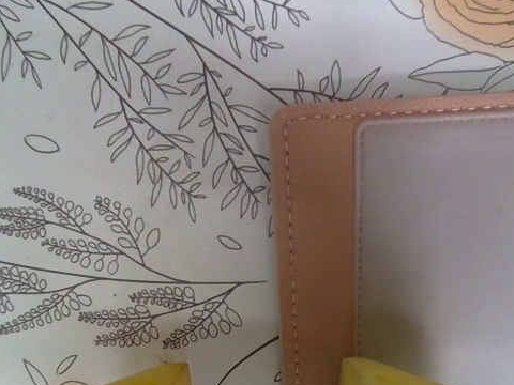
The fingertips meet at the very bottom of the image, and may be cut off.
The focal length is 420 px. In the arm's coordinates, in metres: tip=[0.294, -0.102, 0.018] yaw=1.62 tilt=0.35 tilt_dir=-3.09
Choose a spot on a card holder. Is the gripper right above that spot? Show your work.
Card holder: pixel (422, 209)
Where the gripper would land: (266, 371)
Error right in the picture ≈ 0.034 m
Error up in the picture ≈ 0.038 m
Picture right, in the arm's axes = (cos(yaw), sin(yaw)) = (cos(1.62), sin(1.62)) = (-0.049, 0.999)
Picture up, in the arm's axes = (-sin(yaw), cos(yaw)) = (-0.999, -0.049)
Move = error right × picture right + error up × picture up = 0.034 × (-0.049, 0.999) + 0.038 × (-0.999, -0.049) = (-0.040, 0.032) m
Goal = tip + move = (0.294, -0.102) + (-0.040, 0.032) = (0.254, -0.070) m
Distance to move = √((-0.040)² + 0.032²) = 0.051 m
Lined up (within 0.02 m)? 0.051 ≥ 0.02, so no
